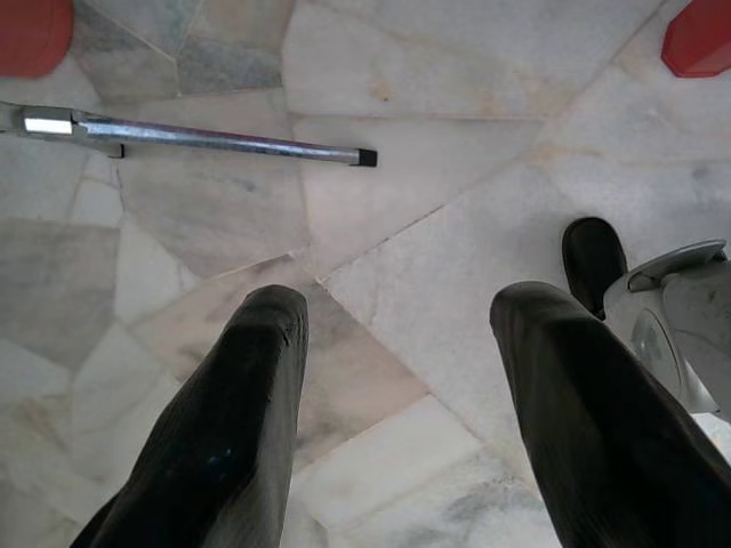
- Given the thin metal rod at (x=194, y=137) and the surface at (x=423, y=383), return the one closer to the camera.
= thin metal rod at (x=194, y=137)
- Please estimate how far the surface at (x=292, y=230) lies from the surface at (x=382, y=159). In cm, please. Leave out the unit.
= 16.5
- How far into the scene is the surface at (x=286, y=39), counting from the camera? In cm, please. Leave out the unit.
= 64.0
